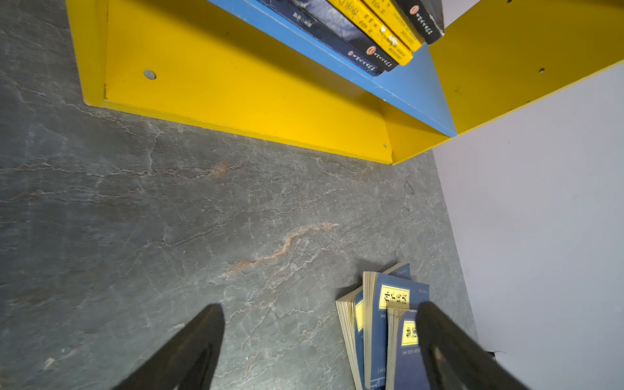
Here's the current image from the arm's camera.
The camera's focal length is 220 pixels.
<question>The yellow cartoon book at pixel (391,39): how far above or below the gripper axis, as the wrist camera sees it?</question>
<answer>11.1 cm up</answer>
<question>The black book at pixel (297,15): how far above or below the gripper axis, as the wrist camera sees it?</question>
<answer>12.1 cm up</answer>
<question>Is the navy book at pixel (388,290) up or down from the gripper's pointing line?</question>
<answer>down</answer>
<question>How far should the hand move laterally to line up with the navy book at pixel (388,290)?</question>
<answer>11.2 cm to the right</answer>
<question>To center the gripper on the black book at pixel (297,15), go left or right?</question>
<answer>left</answer>
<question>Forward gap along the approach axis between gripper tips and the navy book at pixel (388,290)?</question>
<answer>17.0 cm</answer>
